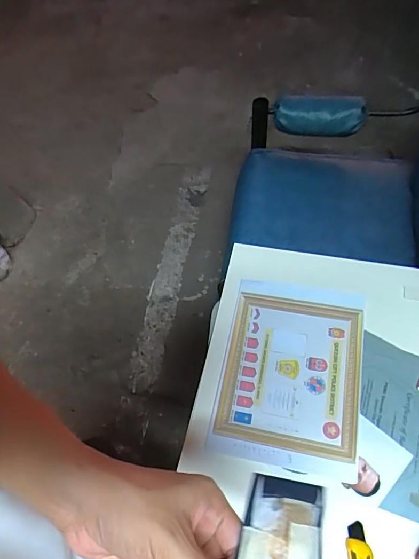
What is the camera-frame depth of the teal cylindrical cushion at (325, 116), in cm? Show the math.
Edges: (273, 115), (367, 116)
Physical size across the view ≈ 28.2 cm
Size in pixels = √((367 − 273)² + (116 − 115)²) = 94 px
Focal length ≈ 400 px
Distance = focal length × physical size / size in pixels = 400 × 28.2 / 94 = 120.0 cm
